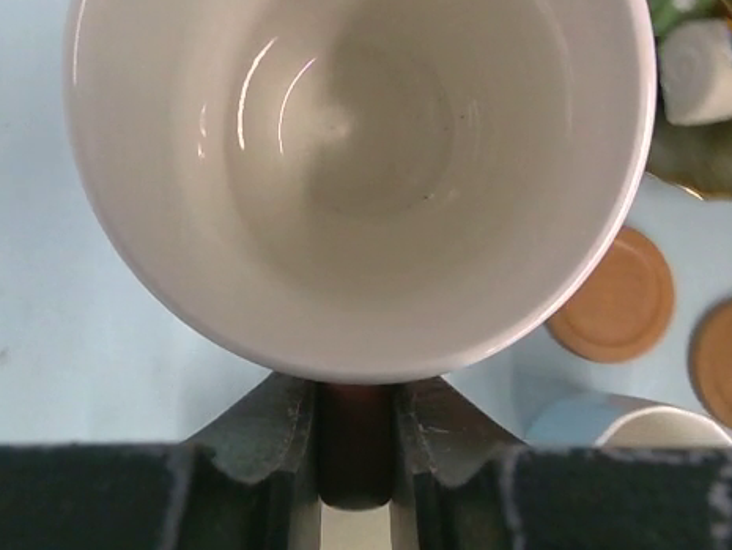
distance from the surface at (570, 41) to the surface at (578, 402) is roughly 282 millimetres
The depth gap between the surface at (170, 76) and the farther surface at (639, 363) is 299 millimetres.
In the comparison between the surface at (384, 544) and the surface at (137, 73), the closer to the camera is the surface at (137, 73).
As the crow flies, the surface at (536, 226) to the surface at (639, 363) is 337 millimetres.
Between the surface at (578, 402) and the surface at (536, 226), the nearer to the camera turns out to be the surface at (536, 226).
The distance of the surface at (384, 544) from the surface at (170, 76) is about 275 millimetres.
